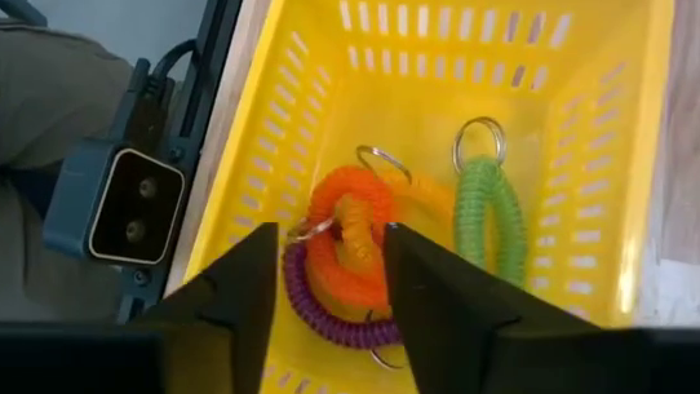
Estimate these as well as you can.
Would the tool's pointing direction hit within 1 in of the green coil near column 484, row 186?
No
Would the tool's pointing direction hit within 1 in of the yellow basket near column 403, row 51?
No
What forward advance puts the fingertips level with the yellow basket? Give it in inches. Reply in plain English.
3 in or so.
